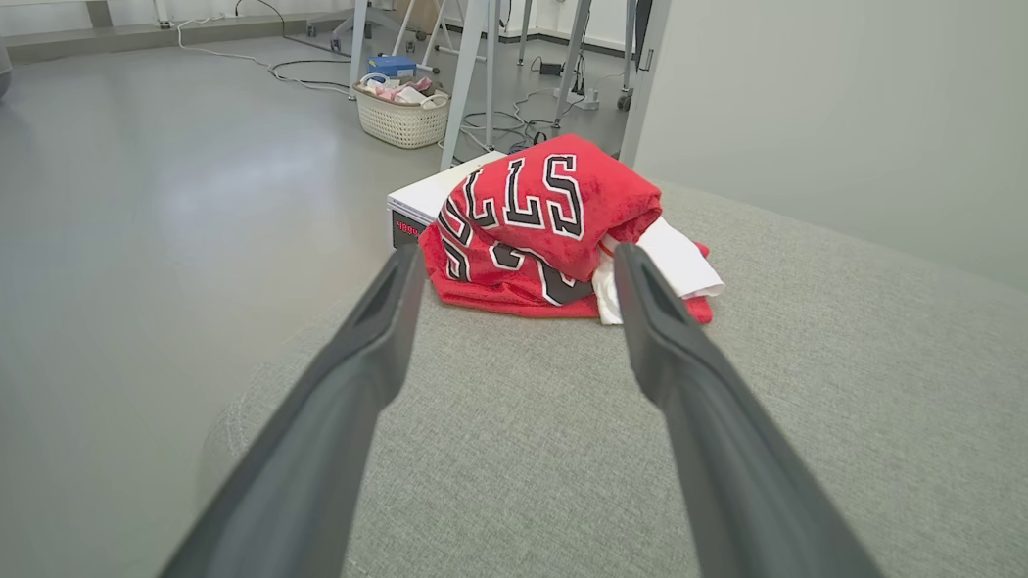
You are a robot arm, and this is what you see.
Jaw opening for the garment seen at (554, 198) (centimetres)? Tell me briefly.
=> Roughly 10.9 cm.
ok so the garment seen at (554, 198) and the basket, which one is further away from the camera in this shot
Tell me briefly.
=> It would be the basket.
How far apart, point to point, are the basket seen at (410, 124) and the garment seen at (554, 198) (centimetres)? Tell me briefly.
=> Best guess: 117.6 cm.
